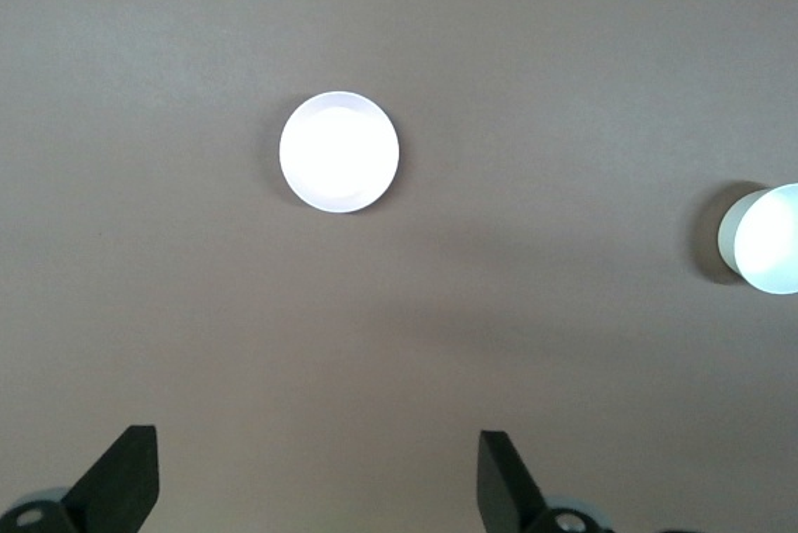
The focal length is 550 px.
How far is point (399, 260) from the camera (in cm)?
61.4
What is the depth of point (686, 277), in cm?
62.1
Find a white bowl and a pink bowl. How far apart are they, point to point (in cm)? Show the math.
White bowl: pixel (764, 241), depth ≈ 56.6 cm
Pink bowl: pixel (339, 152), depth ≈ 58.6 cm
Offset across the image ≈ 45.7 cm
Depth offset = 58.6 - 56.6 = 2.0 cm
Distance = sqrt(offset across the image^2 + depth offset^2) = sqrt(45.7^2 + 2.0^2) = 45.7 cm
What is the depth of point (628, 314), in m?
0.63
